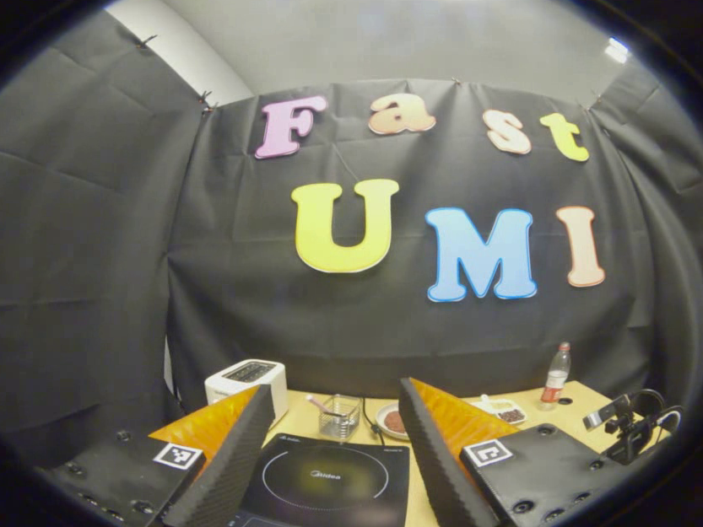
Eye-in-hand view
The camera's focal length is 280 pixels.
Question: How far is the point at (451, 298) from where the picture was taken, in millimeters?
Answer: 789 millimetres.

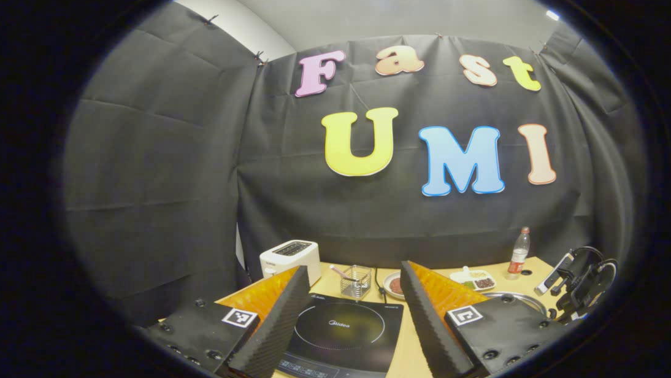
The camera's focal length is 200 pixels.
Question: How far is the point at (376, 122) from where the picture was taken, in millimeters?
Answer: 809 millimetres.

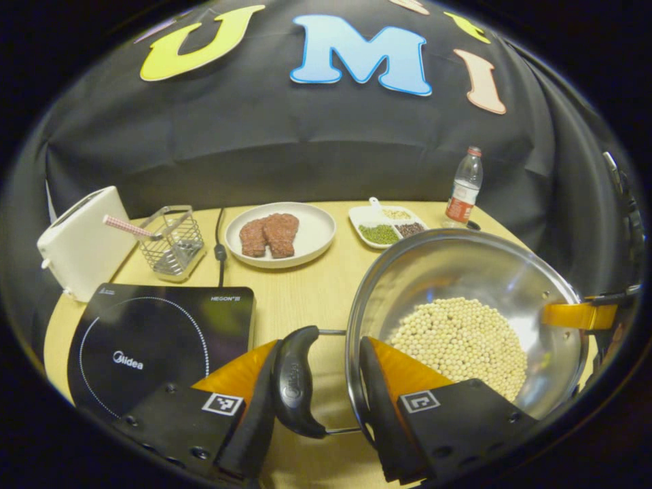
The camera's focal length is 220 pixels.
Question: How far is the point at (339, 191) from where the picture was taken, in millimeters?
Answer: 552 millimetres.

